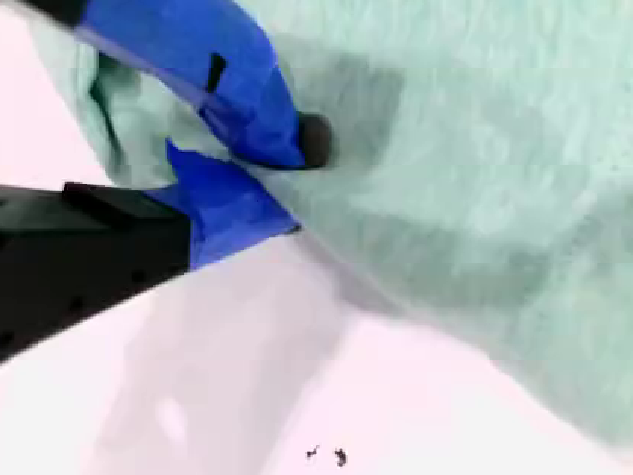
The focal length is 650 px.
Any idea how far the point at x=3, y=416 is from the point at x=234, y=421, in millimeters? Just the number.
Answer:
125
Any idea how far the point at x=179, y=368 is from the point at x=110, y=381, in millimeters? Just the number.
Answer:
35
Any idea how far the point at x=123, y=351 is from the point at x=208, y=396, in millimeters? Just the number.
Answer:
39
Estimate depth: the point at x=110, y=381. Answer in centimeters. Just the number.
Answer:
21
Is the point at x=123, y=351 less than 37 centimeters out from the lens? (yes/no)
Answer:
Yes
